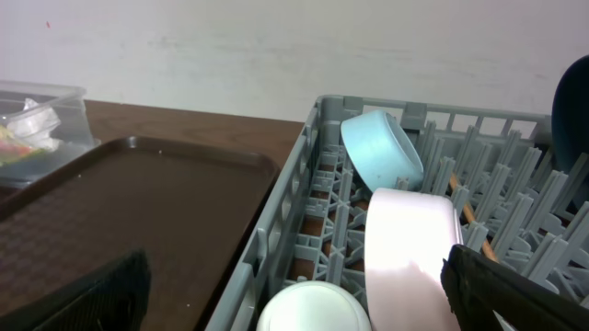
[request] Need the camera-distance difference: the spot at pixel (46, 188) minus the spot at pixel (26, 236).
[a] 10.3 in [b] 2.7 in [c] 5.3 in
[reply] b
[request] Using depth, how far is the spot at pixel (24, 74) from the spot at pixel (105, 43)?
[a] 2.8 in [b] 5.4 in [c] 10.5 in [d] 20.2 in
[reply] c
[request] Distance between the spot at pixel (26, 236) and the spot at pixel (46, 188) please
[a] 6.4 in [b] 3.6 in [c] 11.6 in
[reply] b
